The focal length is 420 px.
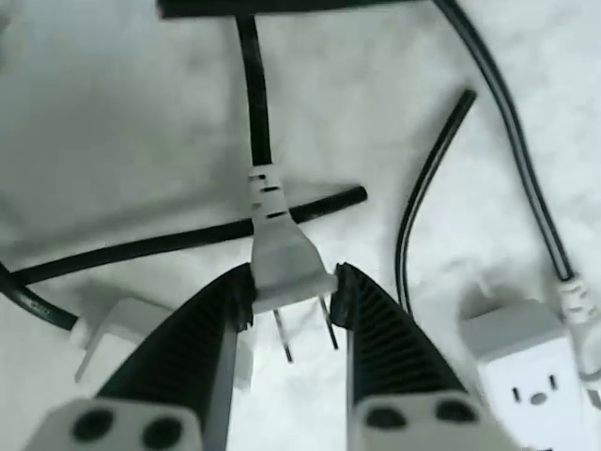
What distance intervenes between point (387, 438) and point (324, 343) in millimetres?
78

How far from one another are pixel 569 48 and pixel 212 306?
118 mm

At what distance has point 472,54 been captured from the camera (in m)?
0.113

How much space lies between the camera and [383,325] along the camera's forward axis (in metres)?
0.103

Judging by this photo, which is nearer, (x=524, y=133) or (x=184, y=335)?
(x=184, y=335)

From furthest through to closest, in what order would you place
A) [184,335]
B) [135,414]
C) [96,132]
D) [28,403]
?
[28,403]
[96,132]
[184,335]
[135,414]

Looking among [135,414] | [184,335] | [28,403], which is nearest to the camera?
[135,414]

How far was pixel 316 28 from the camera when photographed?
0.111 m

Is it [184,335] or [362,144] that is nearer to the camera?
[184,335]

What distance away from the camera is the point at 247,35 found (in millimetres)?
110

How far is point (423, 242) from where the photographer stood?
136 millimetres

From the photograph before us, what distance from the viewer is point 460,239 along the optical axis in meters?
0.136

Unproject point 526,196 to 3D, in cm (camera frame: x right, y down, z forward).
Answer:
(6.7, -0.9, 13.1)

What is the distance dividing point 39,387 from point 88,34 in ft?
0.391

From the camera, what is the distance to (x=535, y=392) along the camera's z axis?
13.4 cm

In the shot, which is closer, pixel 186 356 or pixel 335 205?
pixel 186 356

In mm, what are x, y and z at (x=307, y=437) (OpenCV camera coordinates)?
(-1, 81, 163)

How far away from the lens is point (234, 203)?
0.127 m

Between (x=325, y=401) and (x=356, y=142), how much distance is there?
0.316 ft

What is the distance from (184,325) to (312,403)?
77mm

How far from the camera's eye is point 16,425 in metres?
0.154

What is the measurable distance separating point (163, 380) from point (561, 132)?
0.408ft

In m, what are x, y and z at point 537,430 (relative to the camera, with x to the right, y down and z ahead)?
(0.076, 0.068, 0.141)
